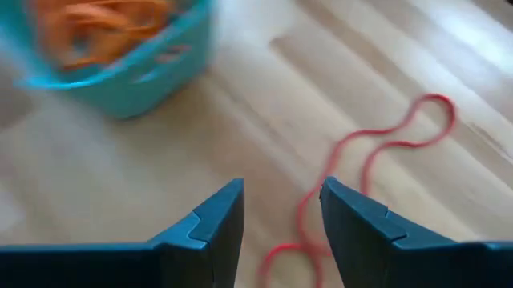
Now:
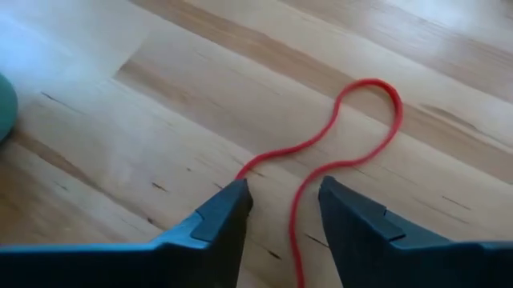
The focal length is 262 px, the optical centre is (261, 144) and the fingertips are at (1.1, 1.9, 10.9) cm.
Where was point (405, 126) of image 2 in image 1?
[454, 133]
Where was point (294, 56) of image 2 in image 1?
[392, 65]
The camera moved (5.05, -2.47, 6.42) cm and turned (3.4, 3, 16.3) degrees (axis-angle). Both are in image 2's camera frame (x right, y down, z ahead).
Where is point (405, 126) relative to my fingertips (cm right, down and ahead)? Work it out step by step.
Match in image 1: (454, 133)
Lens distortion: small
Without the rotation = (454, 133) rotated by (-3.4, -3, -16.3) degrees = (424, 99)
Shift in y = 99 - 126 = -27 px
Pixels from centre = 99 - 144 = -45 px
Depth = (focal length × move down - pixels from centre × move ahead) / shift = (262 × (-2.47) - (-45) × 6.42) / (-27) = (-647.14 - (-288.9)) / (-27) = -358.24 / (-27) = 13.3 cm
Right of the camera = (x - centre x) × depth / focal length = (405 - 261) × 13.3 / 262 = 7.3 cm
Down from the camera = (y - centre y) × depth / focal length = (126 - 144) × 13.3 / 262 = -0.9 cm
From the fingertips = (right, down, depth) - fingertips = (7.3, -0.9, 13.3) - (1.1, 1.9, 10.9) = (6.2, -2.8, 2.4) cm
Between the fingers? no
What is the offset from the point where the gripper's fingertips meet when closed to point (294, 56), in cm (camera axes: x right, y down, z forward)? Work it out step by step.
Match in image 1: (392, 65)
Lens distortion: small
Without the rotation = (392, 65) rotated by (-3.4, -3, -16.3) degrees = (349, 53)
Shift in x = 349 - 294 = 55 px
Pixels from centre = 349 - 261 = 88 px
Depth = (focal length × move right - pixels from centre × move ahead) / shift = (262 × 5.05 - 88 × 6.42) / 55 = (1323.1 - 564.96) / 55 = 758.14 / 55 = 13.8 cm
Right of the camera = (x - centre x) × depth / focal length = (294 - 261) × 13.8 / 262 = 1.7 cm
Down from the camera = (y - centre y) × depth / focal length = (56 - 144) × 13.8 / 262 = -4.6 cm
From the fingertips = (right, down, depth) - fingertips = (1.7, -4.6, 13.8) - (1.1, 1.9, 10.9) = (0.6, -6.5, 2.9) cm
Between the fingers? no
